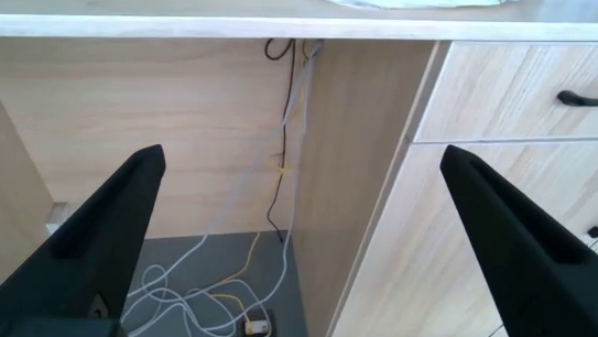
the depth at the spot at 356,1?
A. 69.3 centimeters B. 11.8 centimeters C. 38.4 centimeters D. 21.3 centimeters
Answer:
C.
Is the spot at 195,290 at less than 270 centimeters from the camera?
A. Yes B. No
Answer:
A.
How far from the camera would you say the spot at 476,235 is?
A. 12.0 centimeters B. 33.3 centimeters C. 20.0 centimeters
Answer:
A.
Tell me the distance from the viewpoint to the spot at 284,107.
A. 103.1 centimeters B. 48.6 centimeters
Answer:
A.
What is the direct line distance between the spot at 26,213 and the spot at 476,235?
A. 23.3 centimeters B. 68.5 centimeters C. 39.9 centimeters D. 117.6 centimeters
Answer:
D.
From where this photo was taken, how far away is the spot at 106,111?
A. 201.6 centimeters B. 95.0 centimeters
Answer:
B.
